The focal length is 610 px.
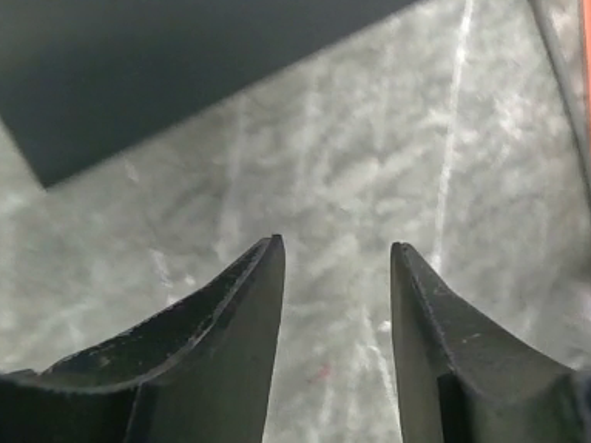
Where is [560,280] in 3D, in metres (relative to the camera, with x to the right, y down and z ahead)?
(0.151, 0.034, 0.333)

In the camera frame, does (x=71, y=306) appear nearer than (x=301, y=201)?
Yes

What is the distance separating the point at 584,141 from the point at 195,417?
297 millimetres

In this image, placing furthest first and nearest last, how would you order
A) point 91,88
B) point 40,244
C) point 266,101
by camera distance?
point 266,101, point 40,244, point 91,88

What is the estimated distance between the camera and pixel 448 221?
11.16 inches

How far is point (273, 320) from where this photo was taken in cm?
14.8

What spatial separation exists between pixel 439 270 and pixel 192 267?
0.121 metres

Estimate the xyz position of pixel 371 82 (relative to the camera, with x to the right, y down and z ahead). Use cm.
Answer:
(3.2, -5.8, 24.8)

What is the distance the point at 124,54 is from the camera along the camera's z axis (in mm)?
180

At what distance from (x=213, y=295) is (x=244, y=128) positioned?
0.423ft

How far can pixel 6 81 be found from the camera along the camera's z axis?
0.169m

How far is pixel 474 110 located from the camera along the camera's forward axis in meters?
0.278

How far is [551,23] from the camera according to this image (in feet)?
0.956

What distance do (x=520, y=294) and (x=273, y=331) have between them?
21.1 cm

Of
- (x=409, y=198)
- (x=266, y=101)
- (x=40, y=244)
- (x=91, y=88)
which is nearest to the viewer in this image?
(x=91, y=88)

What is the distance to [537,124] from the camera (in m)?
0.300

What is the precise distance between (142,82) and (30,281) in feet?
0.246

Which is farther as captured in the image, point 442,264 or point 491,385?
point 442,264

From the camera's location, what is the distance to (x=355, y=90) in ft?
0.807

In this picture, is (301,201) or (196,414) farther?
(301,201)

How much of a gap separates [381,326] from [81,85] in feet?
0.546

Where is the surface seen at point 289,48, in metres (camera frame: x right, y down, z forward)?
(-0.002, -0.059, 0.204)

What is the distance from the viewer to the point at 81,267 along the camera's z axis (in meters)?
0.210
